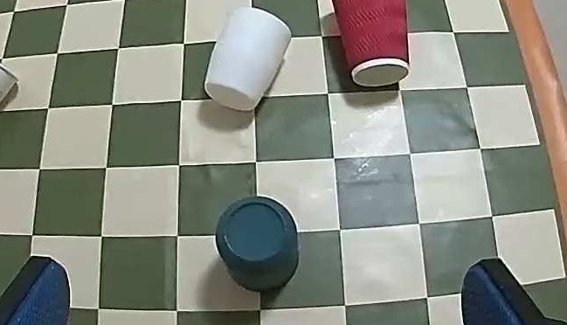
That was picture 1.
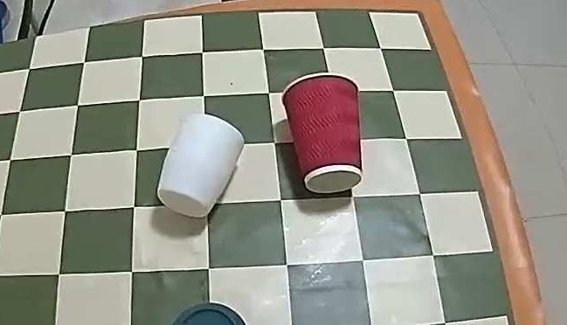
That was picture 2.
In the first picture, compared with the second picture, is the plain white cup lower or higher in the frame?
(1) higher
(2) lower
(1)

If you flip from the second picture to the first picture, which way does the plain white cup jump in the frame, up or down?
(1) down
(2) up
(2)

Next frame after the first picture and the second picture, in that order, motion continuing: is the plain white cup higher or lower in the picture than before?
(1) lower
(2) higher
(1)

